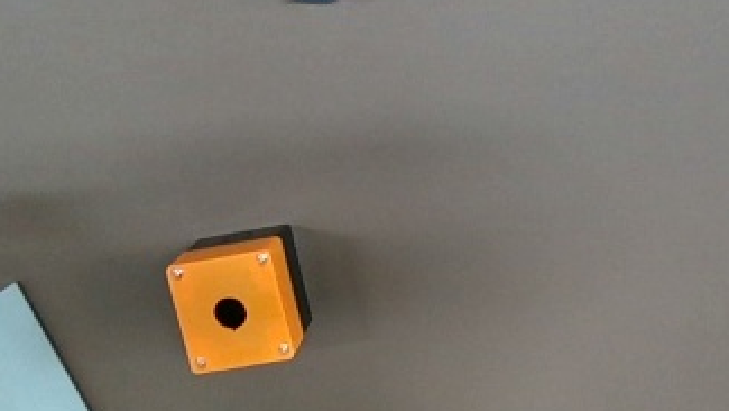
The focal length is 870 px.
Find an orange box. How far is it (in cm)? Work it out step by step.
Position in the image: (236, 288)
Edges: (225, 236), (252, 364)
Apparent span = √((252 − 225)² + (364 − 236)²) = 131 px
Actual span ≈ 8.9 cm
Distance = focal length × actual span / apparent span = 870 × 8.9 / 131 = 59.1 cm
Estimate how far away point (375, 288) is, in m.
0.638
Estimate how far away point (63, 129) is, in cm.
62.0
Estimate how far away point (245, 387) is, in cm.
65.5
